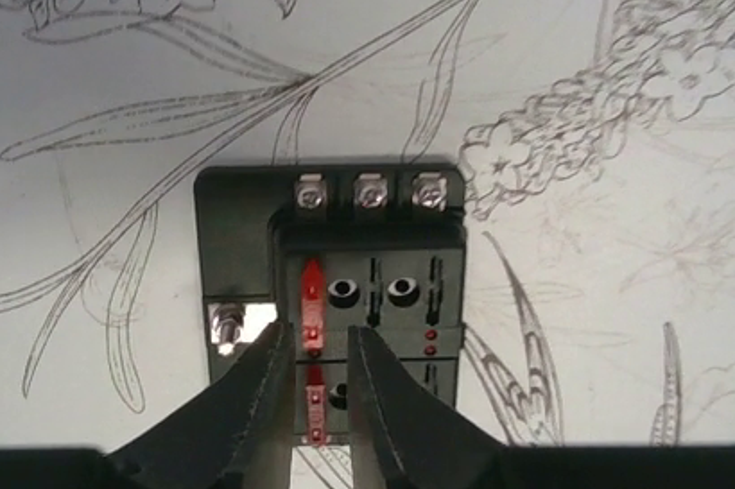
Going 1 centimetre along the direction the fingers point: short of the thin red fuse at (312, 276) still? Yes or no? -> yes
